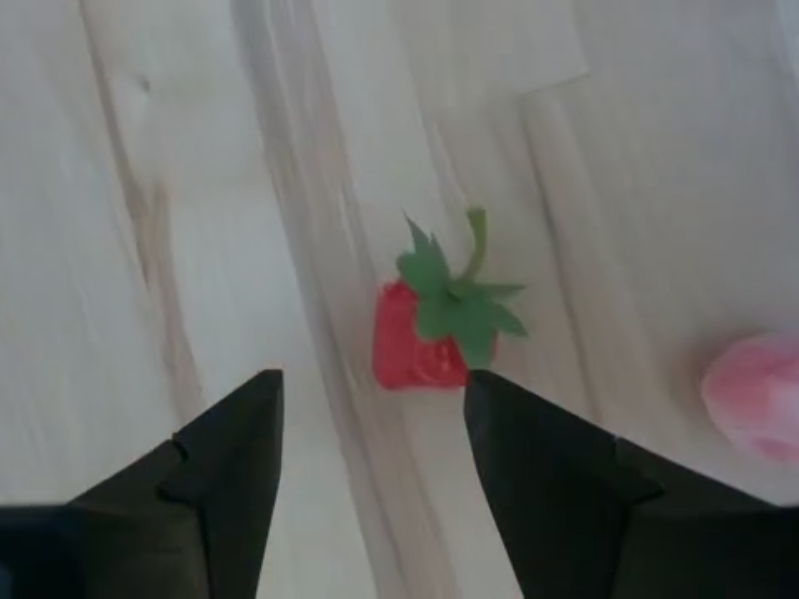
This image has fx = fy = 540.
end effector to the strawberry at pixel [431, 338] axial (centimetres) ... 3
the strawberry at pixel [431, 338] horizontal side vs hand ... right
